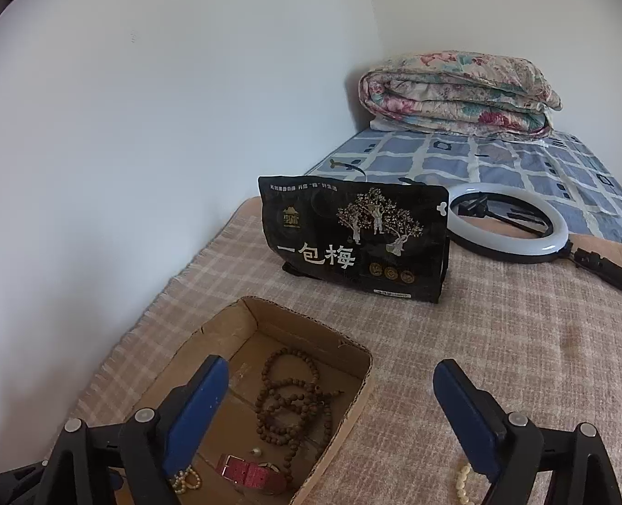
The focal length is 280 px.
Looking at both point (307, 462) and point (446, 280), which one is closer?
point (307, 462)

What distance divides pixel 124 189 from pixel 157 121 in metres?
0.13

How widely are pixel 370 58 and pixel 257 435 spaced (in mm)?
1409

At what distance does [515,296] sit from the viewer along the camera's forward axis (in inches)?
11.22

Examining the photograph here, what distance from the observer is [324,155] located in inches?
34.76

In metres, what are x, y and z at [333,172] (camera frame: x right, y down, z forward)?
(0.059, -0.218, 0.751)

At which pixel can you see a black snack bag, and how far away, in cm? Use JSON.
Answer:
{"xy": [356, 240], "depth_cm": 32.7}

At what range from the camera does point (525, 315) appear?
0.853 feet

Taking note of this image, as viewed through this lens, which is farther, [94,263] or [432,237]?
[94,263]

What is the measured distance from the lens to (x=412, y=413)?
0.711 ft

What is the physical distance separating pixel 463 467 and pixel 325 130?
91.4 cm

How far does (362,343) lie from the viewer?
292 mm

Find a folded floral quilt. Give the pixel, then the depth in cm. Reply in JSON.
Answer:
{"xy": [457, 93], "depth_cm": 77.7}

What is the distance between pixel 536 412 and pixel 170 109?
661 millimetres

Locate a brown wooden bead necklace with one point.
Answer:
(287, 401)

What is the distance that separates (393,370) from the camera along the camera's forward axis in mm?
259

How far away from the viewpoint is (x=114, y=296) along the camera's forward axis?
37.9 cm

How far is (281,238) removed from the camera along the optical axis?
0.38 metres

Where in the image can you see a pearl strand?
[186, 479]

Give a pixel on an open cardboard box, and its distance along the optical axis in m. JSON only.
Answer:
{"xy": [349, 415], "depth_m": 0.178}

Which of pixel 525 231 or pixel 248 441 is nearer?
pixel 248 441

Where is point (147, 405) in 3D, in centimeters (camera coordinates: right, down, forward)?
(-16.8, 14.8, 21.9)

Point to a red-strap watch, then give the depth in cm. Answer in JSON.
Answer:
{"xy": [253, 473], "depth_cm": 15.5}
